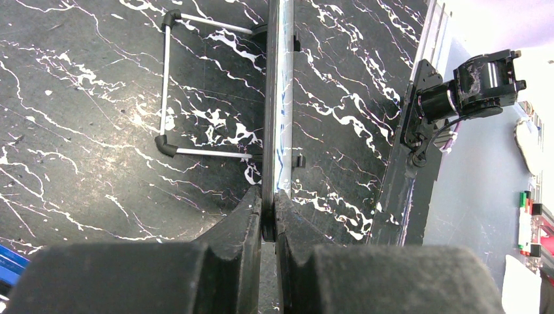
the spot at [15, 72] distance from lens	24 cm.
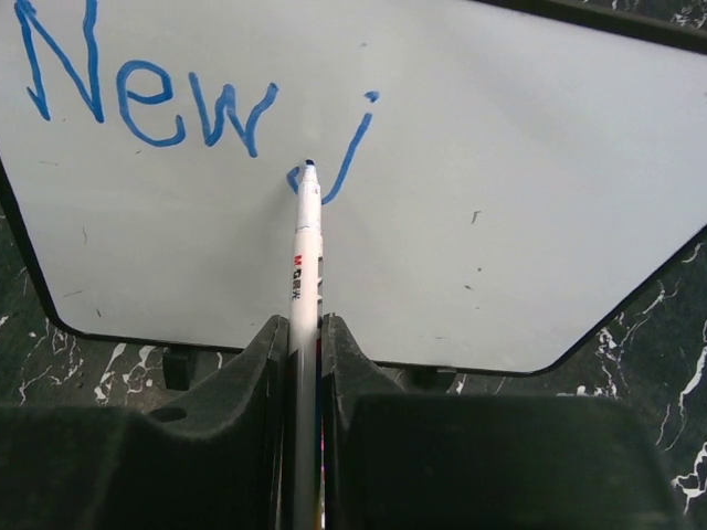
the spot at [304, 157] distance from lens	18 cm.
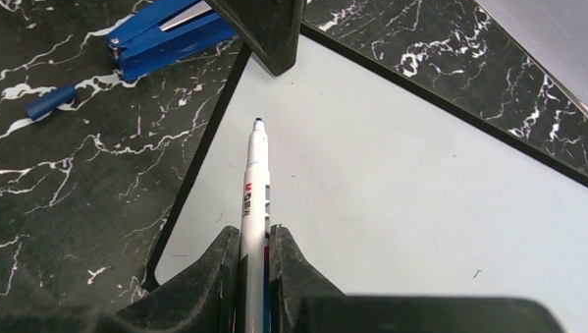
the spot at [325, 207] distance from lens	26 cm.
